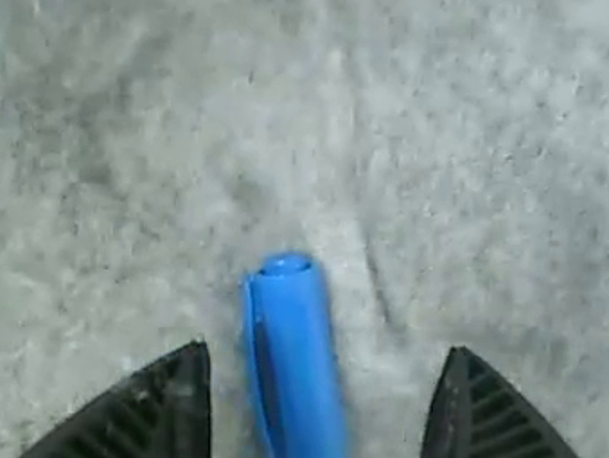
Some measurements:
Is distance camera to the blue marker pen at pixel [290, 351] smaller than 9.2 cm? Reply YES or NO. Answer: NO
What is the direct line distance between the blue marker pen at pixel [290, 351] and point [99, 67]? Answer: That's roughly 6 cm.
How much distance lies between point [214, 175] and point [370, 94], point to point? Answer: It comes to 3 cm.
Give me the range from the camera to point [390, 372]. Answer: 16 cm.
